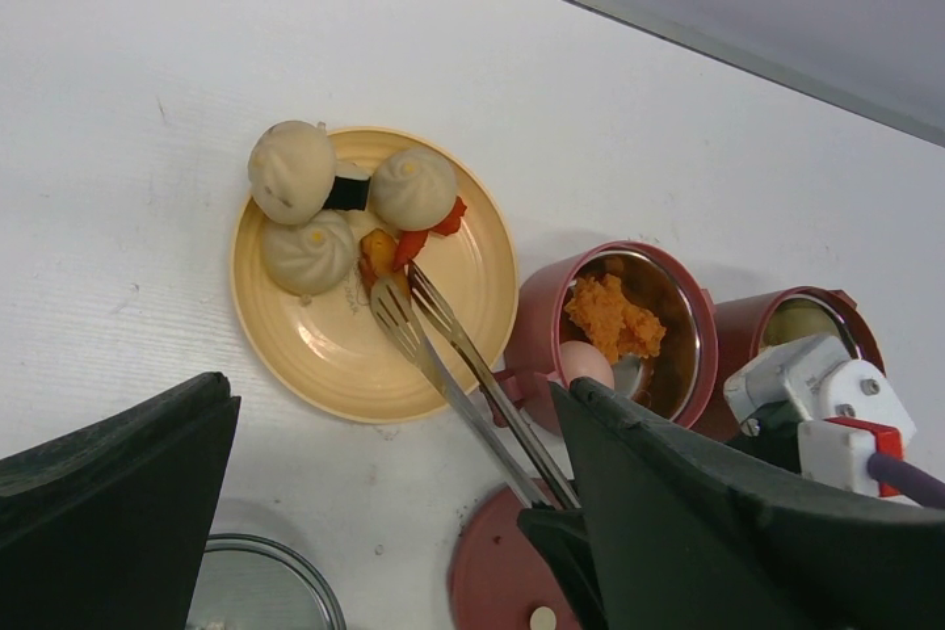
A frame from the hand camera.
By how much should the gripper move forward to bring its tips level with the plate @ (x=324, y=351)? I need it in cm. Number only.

14.2

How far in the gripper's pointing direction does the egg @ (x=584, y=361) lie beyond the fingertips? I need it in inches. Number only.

6.1

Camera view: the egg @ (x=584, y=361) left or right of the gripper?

right

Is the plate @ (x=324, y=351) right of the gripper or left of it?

left

